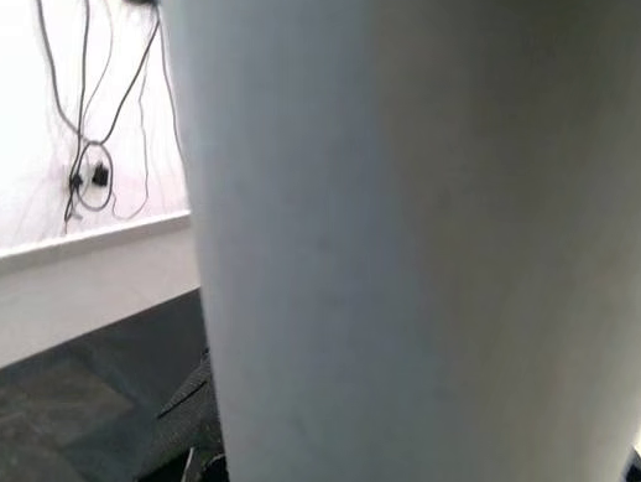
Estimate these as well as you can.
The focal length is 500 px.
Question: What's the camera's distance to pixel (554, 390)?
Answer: 5.1 cm

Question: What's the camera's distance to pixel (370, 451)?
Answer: 5.5 cm

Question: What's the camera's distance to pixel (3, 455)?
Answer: 26.1 cm

